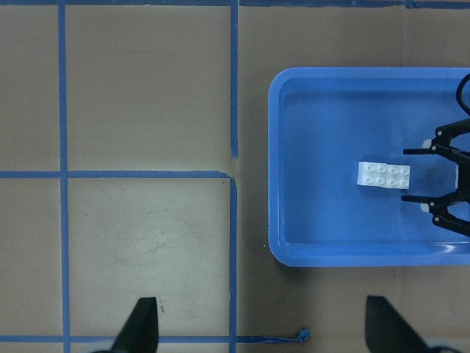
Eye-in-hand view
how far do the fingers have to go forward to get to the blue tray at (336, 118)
About 33.6cm
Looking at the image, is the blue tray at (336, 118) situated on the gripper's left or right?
Right
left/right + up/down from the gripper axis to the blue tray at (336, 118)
12.6cm right, 10.5cm up
